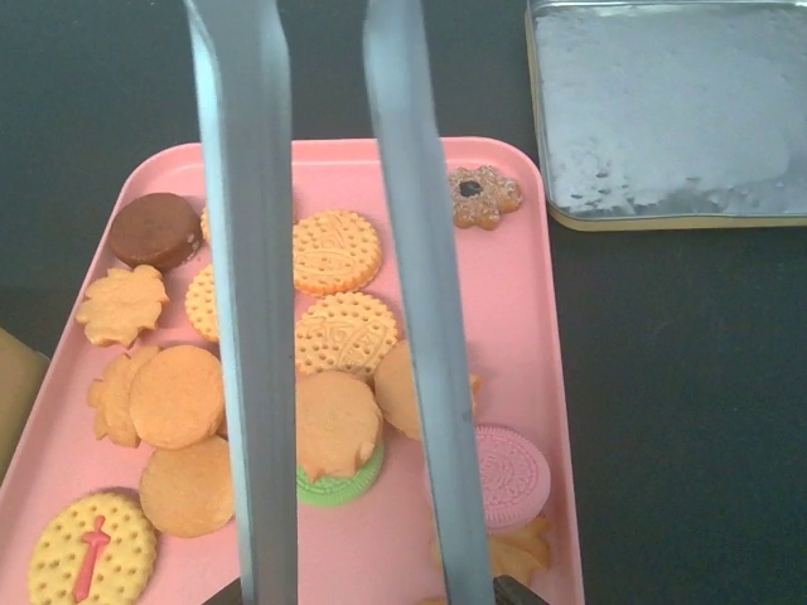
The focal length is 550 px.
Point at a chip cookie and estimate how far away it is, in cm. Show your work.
Pixel: (95, 548)
Edge pixels: (34, 548), (155, 548)
Size in the image = 155 - 34 = 121 px
Real size ≈ 4.7 cm
Depth = focal length × real size / size in the image = 550 × 4.7 / 121 = 21.4 cm
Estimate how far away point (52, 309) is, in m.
0.273
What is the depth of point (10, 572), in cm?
20.6
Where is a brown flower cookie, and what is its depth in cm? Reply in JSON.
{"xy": [484, 192], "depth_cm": 26.6}
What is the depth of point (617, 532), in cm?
19.5
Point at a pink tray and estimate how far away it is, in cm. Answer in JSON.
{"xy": [366, 564], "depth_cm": 19.7}
